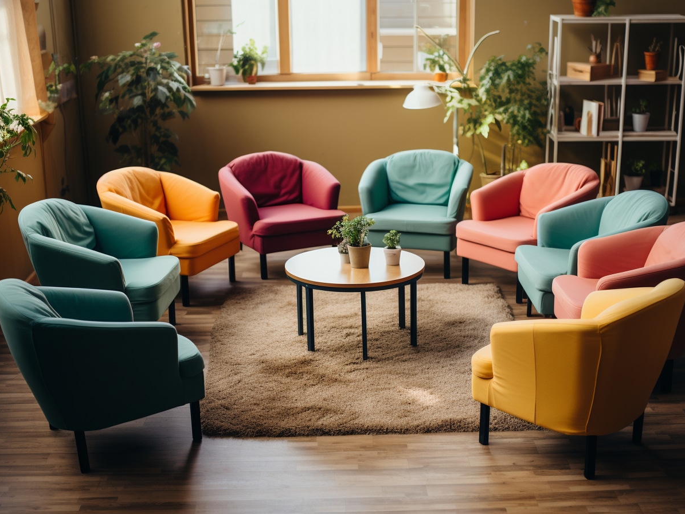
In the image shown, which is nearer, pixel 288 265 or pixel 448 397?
pixel 448 397

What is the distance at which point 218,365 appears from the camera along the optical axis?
4.26m

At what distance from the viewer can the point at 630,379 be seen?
10.0 ft

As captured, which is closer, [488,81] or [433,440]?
[433,440]

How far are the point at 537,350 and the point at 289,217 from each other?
296 cm

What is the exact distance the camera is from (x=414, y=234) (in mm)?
5614

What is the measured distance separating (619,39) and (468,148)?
1.67m

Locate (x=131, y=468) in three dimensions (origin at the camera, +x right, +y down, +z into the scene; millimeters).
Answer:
(-928, 932, 3304)

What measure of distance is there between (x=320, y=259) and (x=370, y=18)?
11.5 ft

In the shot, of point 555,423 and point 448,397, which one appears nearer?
point 555,423

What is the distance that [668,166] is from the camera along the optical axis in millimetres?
7372

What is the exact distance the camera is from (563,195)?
17.6 feet

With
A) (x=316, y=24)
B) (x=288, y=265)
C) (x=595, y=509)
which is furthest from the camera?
(x=316, y=24)

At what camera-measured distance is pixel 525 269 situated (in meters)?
4.57

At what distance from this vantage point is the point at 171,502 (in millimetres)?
3069

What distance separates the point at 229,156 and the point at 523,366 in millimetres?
4900

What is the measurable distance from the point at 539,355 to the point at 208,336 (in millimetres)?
2348

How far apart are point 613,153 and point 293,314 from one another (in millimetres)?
3866

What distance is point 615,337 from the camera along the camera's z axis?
115 inches

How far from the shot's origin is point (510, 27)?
7.06 metres

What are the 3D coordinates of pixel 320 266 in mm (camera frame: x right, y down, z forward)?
(-132, 57, 4559)

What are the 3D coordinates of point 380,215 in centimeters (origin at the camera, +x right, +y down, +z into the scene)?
(29, -31, 572)

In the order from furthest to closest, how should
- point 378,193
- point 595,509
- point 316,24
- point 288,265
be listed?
point 316,24, point 378,193, point 288,265, point 595,509
